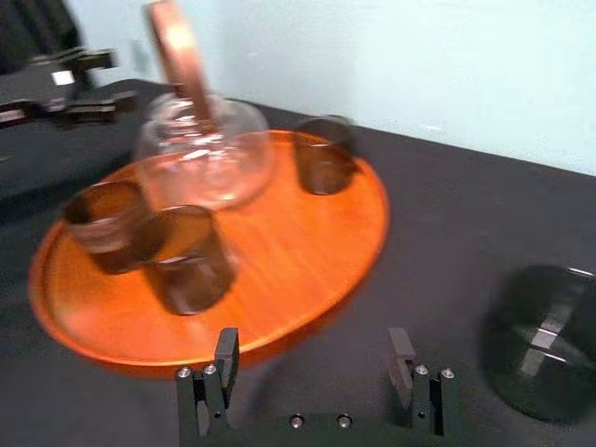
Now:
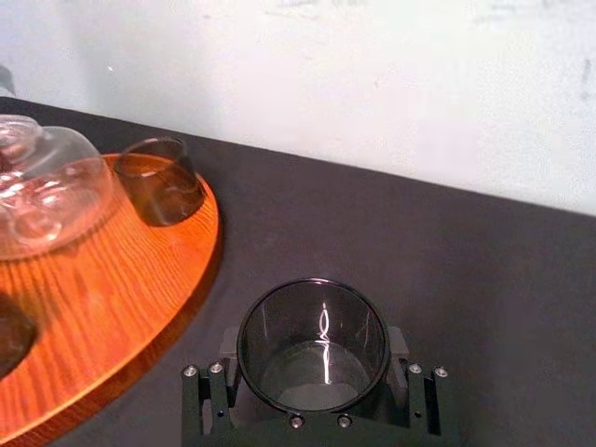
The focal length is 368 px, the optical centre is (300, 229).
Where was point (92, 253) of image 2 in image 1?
[262, 213]
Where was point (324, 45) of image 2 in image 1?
[496, 33]
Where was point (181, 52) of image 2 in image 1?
[333, 39]
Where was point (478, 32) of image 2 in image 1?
out of view
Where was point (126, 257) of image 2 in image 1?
[294, 219]
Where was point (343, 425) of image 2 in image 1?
on the gripper
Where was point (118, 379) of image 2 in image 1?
[324, 318]
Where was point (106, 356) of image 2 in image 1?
[300, 300]
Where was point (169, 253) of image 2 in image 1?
[335, 219]
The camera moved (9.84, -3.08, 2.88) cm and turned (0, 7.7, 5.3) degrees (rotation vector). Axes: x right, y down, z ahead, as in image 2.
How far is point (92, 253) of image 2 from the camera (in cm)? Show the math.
Same point in image 1: (262, 213)
Lens distortion: small
Corrected for the turn = (262, 213) rotated by (0, -7.7, -5.3) degrees = (210, 219)
Parallax in x = 210 - 92 = 118 px
Pixels from centre = 210 - 300 = -90 px
Depth = (focal length · move right - pixels from centre · move ahead) / parallax = (368 · 9.84 - (-90) · 2.88) / 118 = (3621.12 - (-259.2)) / 118 = 3880.32 / 118 = 32.9 cm
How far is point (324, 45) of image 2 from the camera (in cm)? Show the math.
Same point in image 1: (496, 33)
Lens distortion: small
Corrected for the turn = (496, 33) rotated by (0, -7.7, -5.3) degrees = (419, 30)
Parallax in x = 419 - 324 = 95 px
Pixels from centre = 419 - 300 = 119 px
Depth = (focal length · move right - pixels from centre · move ahead) / parallax = (368 · 9.84 - 119 · 2.88) / 95 = (3621.12 - 342.72) / 95 = 3278.4 / 95 = 34.5 cm
